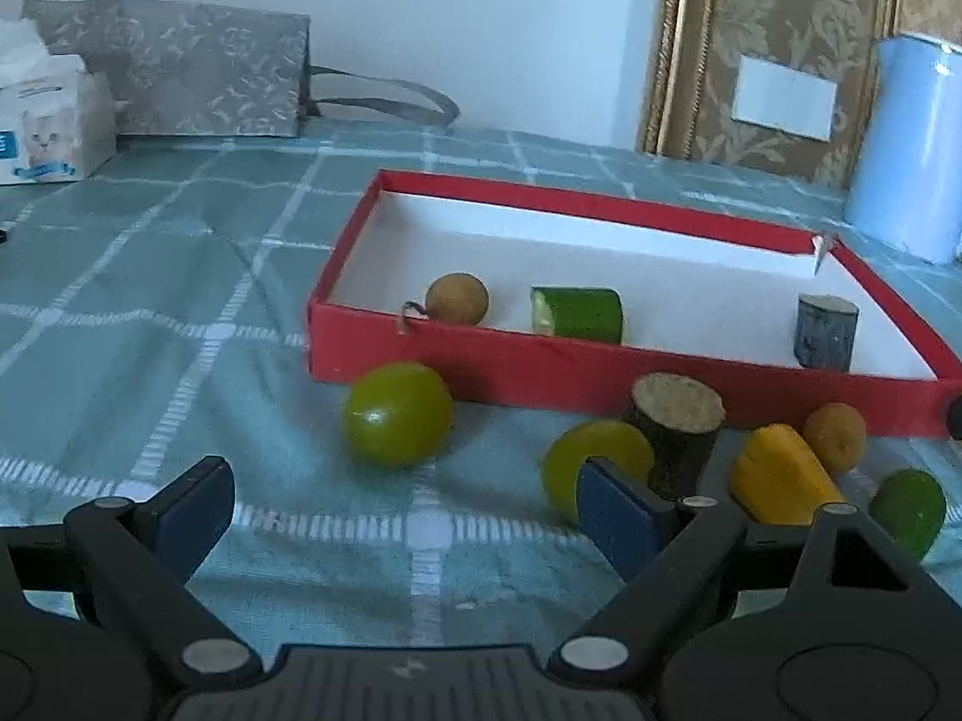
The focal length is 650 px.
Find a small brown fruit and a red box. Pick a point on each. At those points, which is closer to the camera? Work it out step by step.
Small brown fruit: pixel (458, 300), depth ~ 27.4 cm
Red box: pixel (688, 261), depth ~ 39.7 cm
Comparison: 27.4 < 39.7
Closer: small brown fruit
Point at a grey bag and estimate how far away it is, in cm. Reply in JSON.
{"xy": [180, 66], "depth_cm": 53.5}
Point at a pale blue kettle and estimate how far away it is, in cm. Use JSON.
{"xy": [918, 175], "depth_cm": 50.2}
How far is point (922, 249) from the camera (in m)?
0.513
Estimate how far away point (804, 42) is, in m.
0.719
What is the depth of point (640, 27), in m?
0.768
